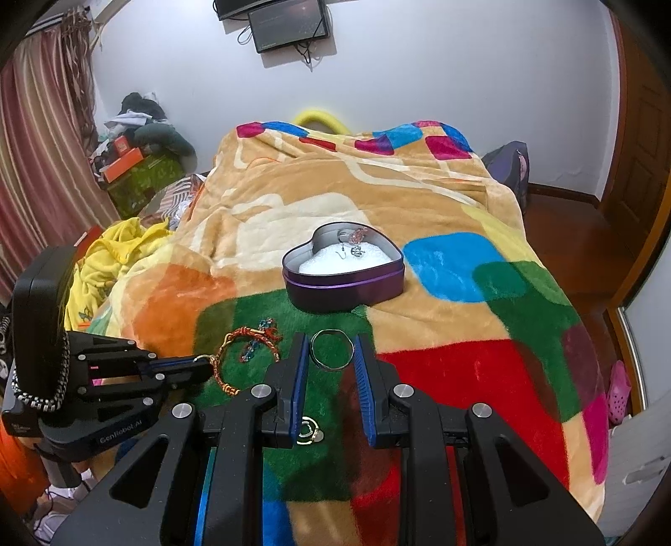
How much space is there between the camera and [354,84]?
1.099 m

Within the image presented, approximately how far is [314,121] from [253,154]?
849 mm

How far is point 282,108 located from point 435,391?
1.572 metres

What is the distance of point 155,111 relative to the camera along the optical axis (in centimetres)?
121.5

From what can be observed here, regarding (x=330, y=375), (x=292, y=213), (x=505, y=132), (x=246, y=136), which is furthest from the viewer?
(x=505, y=132)

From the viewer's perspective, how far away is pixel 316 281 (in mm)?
195

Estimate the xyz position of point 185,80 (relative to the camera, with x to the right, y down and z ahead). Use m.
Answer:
(-0.911, -1.277, 1.120)

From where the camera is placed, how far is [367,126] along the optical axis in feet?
4.157

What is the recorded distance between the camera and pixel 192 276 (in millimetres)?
267

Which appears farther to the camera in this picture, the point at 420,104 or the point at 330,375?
the point at 420,104

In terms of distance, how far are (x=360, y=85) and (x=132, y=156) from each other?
4.591ft

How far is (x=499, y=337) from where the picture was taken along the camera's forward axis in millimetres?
157

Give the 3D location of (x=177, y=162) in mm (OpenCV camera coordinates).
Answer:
(-1082, -835, 1520)

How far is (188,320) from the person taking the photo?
20.6cm

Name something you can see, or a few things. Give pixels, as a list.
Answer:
- thin silver hoop (330, 334)

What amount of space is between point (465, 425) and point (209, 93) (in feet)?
6.007

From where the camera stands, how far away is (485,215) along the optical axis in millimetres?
284

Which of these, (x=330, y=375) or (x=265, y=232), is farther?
(x=265, y=232)
